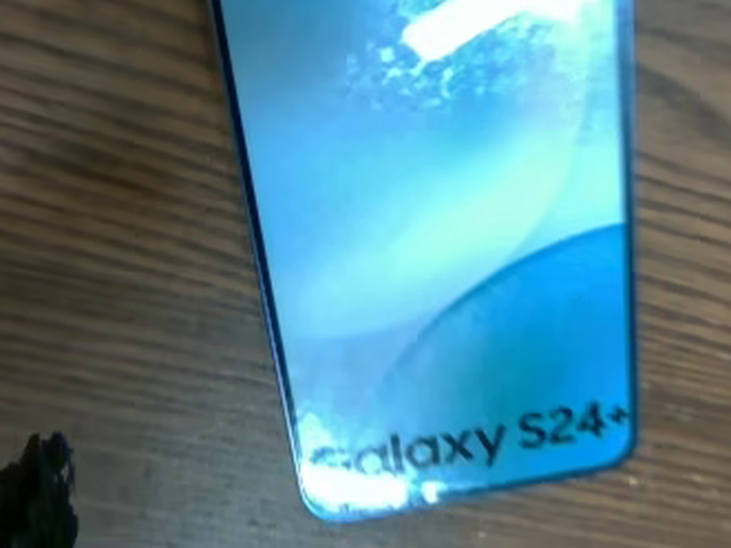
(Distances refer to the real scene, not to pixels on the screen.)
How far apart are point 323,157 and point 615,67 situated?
0.190 ft

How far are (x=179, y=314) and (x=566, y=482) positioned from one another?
97mm

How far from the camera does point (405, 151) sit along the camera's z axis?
134 mm

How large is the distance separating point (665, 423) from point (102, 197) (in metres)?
0.134

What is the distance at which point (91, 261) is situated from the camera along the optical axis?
14.6 centimetres

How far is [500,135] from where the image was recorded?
0.134 m

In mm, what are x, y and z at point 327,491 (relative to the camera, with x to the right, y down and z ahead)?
(-8, 46, 156)

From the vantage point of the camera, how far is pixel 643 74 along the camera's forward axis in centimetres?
14.1

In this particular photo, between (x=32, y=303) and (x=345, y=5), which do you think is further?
(x=32, y=303)

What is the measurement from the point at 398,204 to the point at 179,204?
0.043 m

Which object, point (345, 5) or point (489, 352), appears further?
point (489, 352)

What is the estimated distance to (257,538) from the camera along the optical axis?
16.8 cm

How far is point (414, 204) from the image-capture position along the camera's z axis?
13.7 cm

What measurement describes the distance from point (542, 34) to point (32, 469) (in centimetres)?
10.7

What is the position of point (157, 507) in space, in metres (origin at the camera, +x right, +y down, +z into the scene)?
(-0.045, 0.051, 0.164)

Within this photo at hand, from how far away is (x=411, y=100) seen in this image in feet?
0.431

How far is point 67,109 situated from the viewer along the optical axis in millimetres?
137

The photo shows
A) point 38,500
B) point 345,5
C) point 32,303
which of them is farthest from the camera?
point 32,303

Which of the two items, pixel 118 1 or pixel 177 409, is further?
pixel 177 409

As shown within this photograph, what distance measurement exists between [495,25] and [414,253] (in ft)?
0.149

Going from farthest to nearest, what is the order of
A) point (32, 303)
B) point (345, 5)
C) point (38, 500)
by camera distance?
point (32, 303), point (345, 5), point (38, 500)

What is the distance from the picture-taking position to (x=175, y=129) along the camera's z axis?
0.456ft

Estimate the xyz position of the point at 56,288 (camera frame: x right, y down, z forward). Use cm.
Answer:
(-6.1, 0.3, 14.7)
